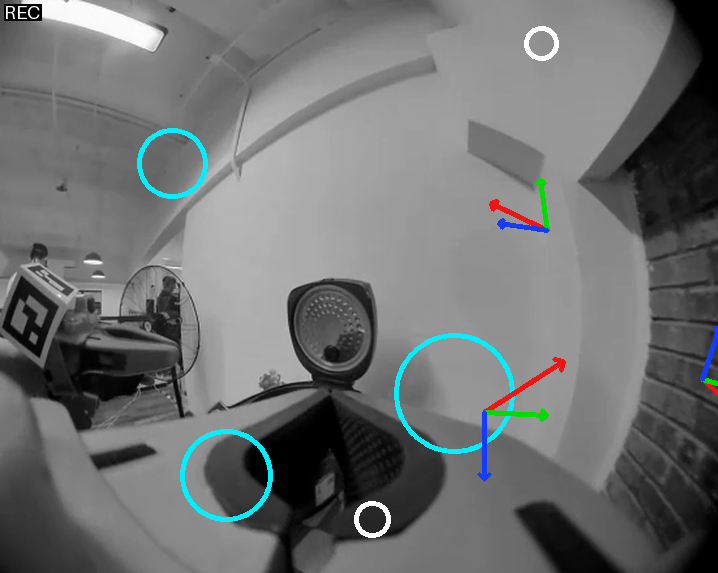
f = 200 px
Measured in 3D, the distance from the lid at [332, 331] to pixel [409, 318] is 24.6 centimeters.
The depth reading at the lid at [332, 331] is 50.4 centimeters.
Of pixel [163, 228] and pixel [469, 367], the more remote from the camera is pixel [163, 228].
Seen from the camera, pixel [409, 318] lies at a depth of 60.0 centimeters.
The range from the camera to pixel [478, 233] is 53.1 centimeters.
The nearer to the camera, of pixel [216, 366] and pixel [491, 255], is pixel [491, 255].
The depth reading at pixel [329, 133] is 77.6 centimeters.
